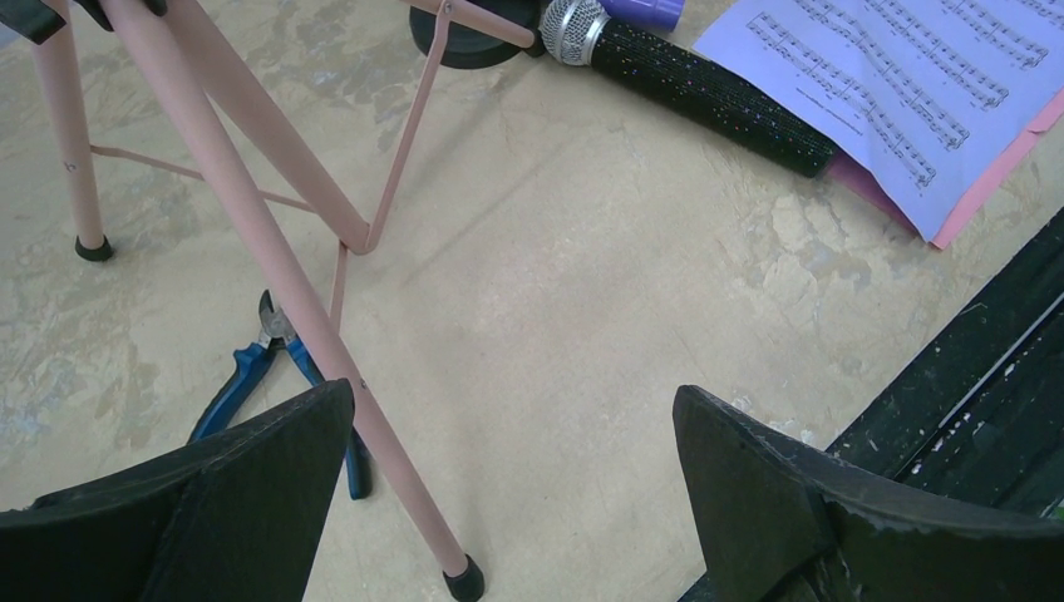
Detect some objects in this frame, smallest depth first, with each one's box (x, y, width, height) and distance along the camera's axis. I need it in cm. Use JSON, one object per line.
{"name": "pink metal tripod", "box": [34, 0, 503, 599], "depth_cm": 16.5}
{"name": "blue handled pliers", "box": [188, 290, 185, 210], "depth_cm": 34.8}
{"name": "sheet music paper", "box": [694, 0, 370, 240], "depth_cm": 39.3}
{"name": "black microphone", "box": [540, 0, 298, 177], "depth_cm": 39.7}
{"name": "black round base", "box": [409, 0, 133, 69], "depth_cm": 43.3}

